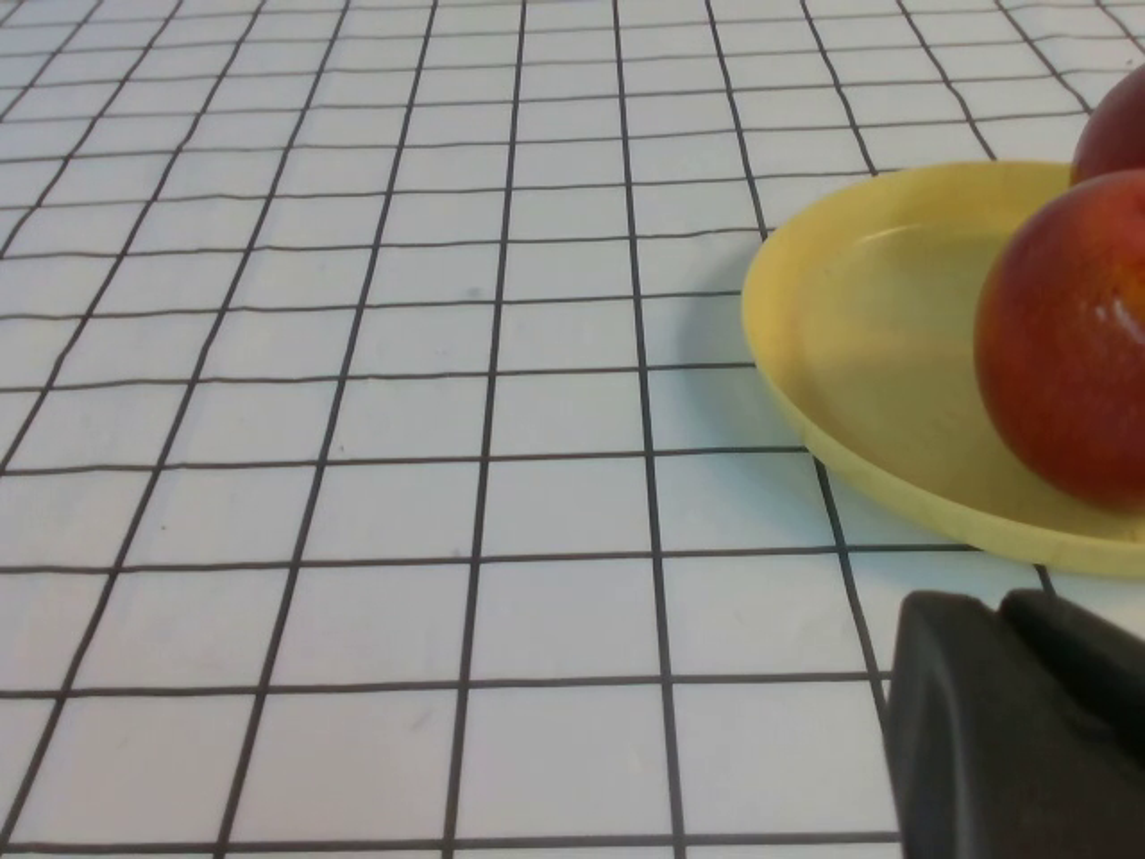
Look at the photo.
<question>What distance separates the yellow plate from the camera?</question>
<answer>34.8 centimetres</answer>
